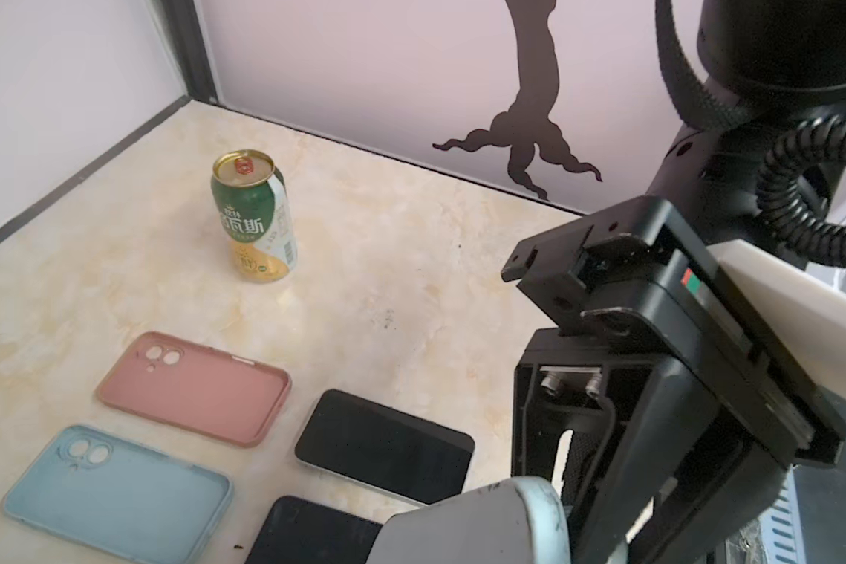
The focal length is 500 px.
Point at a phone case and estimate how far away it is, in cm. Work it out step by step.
Location: (116, 497)
Edges: (31, 466), (212, 529)
Size in pixels = sqrt((212 - 31)^2 + (529 - 466)^2) = 192 px
Real size: about 15.2 cm
Distance from the camera = focal length * real size / size in pixels = 500 * 15.2 / 192 = 39.6 cm
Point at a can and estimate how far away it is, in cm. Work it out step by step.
Location: (250, 190)
Edges: (222, 225), (288, 205)
Size in pixels = sqrt((288 - 222)^2 + (225 - 205)^2) = 69 px
Real size: about 6.3 cm
Distance from the camera = focal length * real size / size in pixels = 500 * 6.3 / 69 = 45.7 cm
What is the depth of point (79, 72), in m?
0.621
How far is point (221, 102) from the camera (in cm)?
81.1
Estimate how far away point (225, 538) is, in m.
0.381
